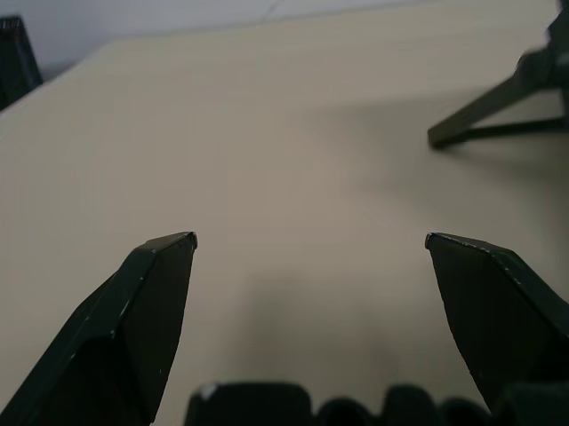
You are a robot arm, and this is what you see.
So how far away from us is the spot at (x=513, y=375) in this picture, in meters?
Around 0.066 meters
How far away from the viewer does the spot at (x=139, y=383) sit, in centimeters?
Around 6.4 centimeters
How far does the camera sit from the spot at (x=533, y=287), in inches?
Around 2.6 inches
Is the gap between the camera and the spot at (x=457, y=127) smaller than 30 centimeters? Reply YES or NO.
YES
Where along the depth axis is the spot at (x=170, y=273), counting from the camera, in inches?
Around 3.2 inches
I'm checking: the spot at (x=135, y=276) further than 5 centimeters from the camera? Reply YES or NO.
YES
